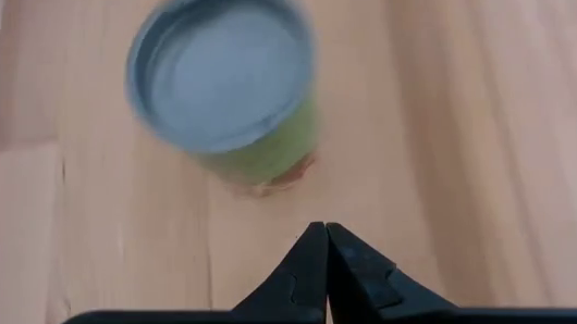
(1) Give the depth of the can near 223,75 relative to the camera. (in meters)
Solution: 0.119 meters
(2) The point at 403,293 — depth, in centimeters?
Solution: 6.2 centimeters
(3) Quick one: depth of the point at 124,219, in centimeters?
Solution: 20.0 centimeters
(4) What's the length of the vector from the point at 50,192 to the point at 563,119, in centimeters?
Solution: 29.3 centimeters
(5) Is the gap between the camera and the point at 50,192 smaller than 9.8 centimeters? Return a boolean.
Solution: false
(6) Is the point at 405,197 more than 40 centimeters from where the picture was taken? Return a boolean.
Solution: false
